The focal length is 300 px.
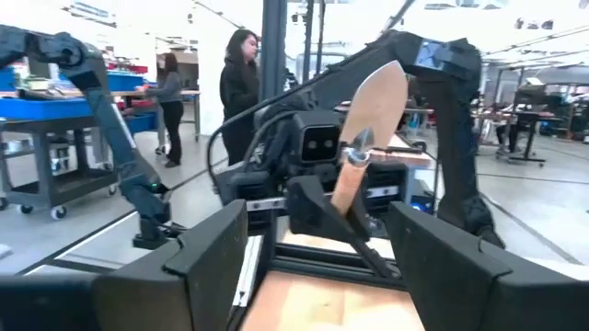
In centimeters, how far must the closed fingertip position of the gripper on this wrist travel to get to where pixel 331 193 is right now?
17.2

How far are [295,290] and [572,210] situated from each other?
414.9 centimetres

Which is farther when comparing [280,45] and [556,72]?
[556,72]

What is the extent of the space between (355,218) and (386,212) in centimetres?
9.8

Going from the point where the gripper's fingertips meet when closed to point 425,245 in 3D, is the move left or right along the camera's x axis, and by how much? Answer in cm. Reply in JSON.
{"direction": "right", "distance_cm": 2.6}

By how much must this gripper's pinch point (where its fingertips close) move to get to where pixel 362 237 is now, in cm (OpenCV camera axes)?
(4.6, 4.3, 13.7)

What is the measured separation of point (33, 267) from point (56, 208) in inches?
28.86

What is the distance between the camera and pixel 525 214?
3.101 m

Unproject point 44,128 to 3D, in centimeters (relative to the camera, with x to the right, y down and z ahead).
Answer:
(-186.5, -26.5, 221.9)

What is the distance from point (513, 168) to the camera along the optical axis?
15.433 ft

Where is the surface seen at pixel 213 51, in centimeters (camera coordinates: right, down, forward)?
(-135.6, -189.0, 503.5)

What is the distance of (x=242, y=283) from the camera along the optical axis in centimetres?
48.1

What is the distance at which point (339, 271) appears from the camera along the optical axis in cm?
53.9

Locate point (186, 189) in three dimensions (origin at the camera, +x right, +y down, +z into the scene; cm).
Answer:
(-114.1, 28.1, 318.3)

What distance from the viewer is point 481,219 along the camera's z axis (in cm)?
47.1

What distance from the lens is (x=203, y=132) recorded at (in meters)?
5.499

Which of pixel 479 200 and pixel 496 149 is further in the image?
pixel 496 149

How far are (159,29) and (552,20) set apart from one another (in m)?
6.235

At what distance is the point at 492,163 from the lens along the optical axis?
193.20 inches

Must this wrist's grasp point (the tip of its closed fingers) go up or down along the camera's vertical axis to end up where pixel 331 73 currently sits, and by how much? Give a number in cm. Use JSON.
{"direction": "up", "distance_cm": 12.9}

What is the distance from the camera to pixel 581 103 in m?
4.716

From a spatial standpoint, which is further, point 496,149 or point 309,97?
point 496,149

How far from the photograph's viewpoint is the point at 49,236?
2.151 meters

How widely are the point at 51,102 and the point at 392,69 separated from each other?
2.815 meters

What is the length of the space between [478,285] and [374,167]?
256 mm

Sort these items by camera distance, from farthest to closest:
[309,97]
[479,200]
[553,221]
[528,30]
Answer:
[528,30] > [553,221] > [479,200] > [309,97]

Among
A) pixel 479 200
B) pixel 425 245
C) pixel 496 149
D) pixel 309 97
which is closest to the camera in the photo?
pixel 425 245
